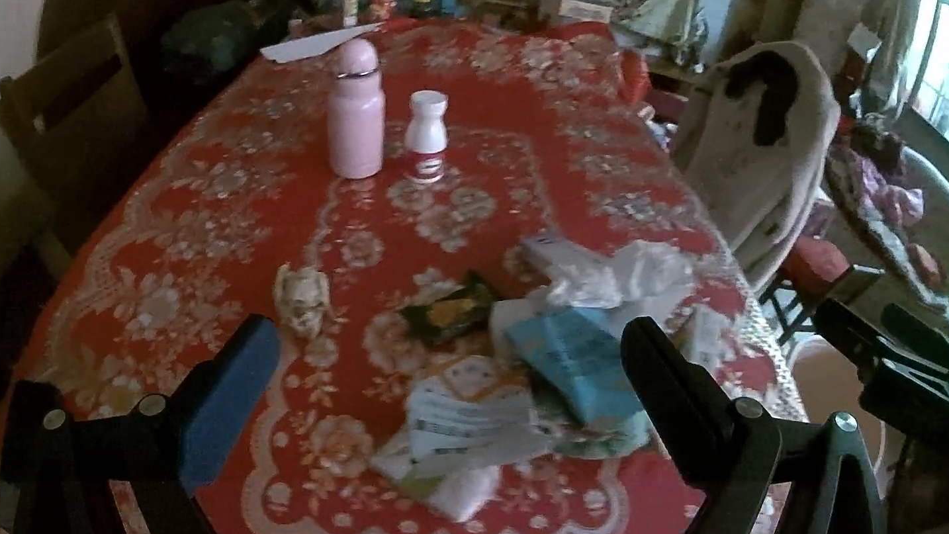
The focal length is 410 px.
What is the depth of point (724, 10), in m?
2.486
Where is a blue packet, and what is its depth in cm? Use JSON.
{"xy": [566, 350], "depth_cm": 27.0}
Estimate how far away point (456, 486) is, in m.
0.221
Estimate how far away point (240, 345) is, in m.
0.090
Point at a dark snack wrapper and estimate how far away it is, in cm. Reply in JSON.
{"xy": [450, 313], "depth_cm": 33.2}
